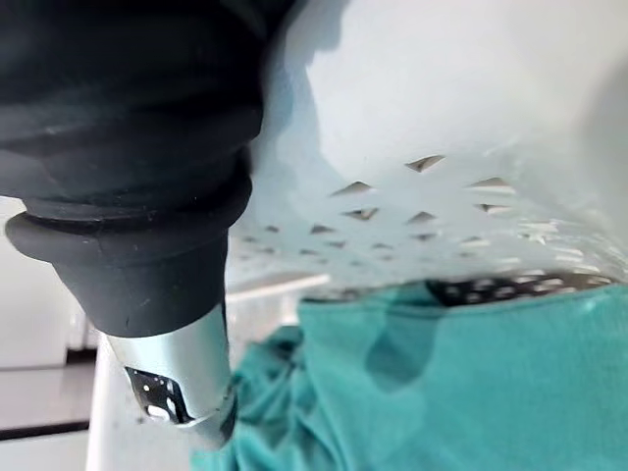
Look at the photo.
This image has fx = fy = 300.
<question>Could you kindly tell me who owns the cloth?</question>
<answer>Sorry, the photo can't tell.</answer>
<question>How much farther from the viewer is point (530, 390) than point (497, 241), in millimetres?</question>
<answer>27</answer>
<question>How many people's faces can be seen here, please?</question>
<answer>None.</answer>
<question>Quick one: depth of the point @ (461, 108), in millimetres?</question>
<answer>52</answer>
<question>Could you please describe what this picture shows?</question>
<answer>A black, ribbed piece with a silver-coloured end is in the foreground, beside a teal cloth and a white surface with rows of small triangular openings.</answer>
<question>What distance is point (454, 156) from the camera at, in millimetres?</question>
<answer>62</answer>
